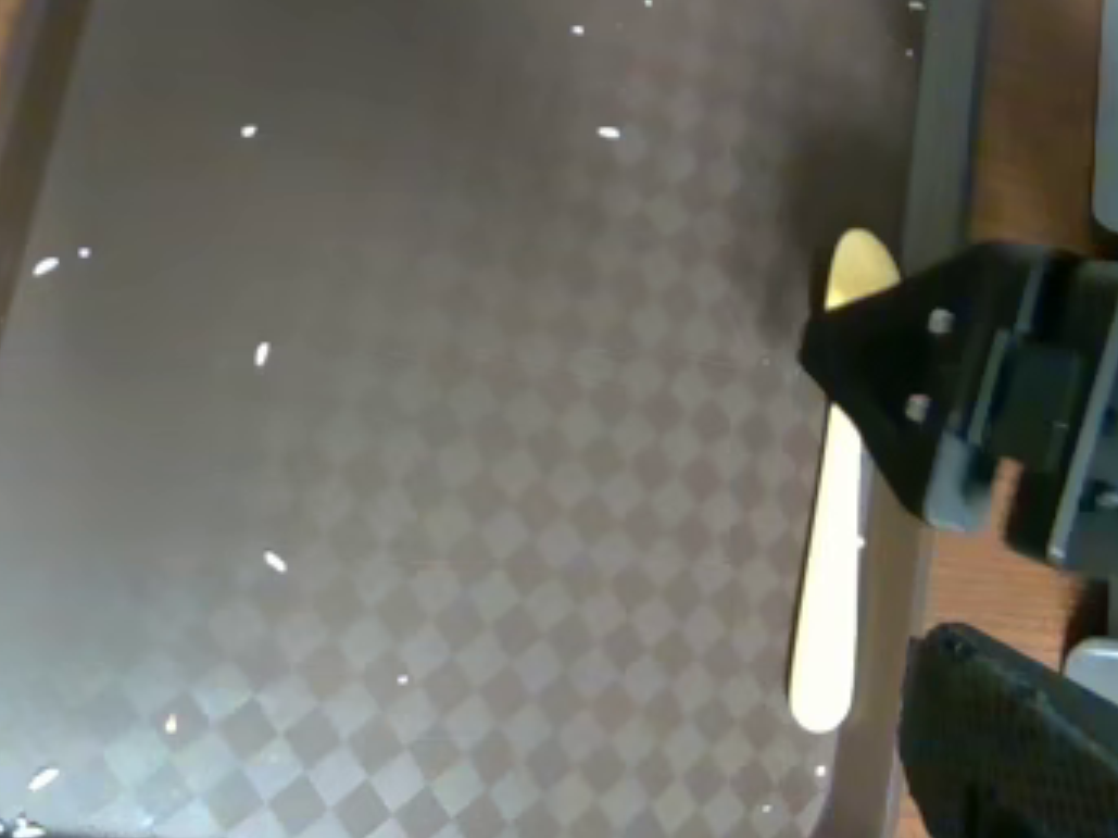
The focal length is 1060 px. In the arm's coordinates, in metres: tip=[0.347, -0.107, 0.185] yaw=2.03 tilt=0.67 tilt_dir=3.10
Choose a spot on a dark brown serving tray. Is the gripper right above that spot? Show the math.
Dark brown serving tray: at (500, 50)
Where the gripper would land: (151, 526)
Error right in the picture: about 0.097 m
Error up in the picture: about 0.140 m
Picture right, in the arm's axes = (cos(yaw), sin(yaw)) = (cos(2.03), sin(2.03)) = (-0.443, 0.896)
Picture up, in the arm's axes = (-sin(yaw), cos(yaw)) = (-0.896, -0.443)
Move = error right * picture right + error up * picture up = 0.097 * (-0.443, 0.896) + 0.140 * (-0.896, -0.443) = (-0.168, 0.025) m
New position = tip + move = (0.347, -0.107) + (-0.168, 0.025) = (0.179, -0.082) m
Distance to move = sqrt((-0.168)^2 + 0.025^2) = 0.170 m
Lined up (within 0.02 m)? 0.170 >= 0.02, so no
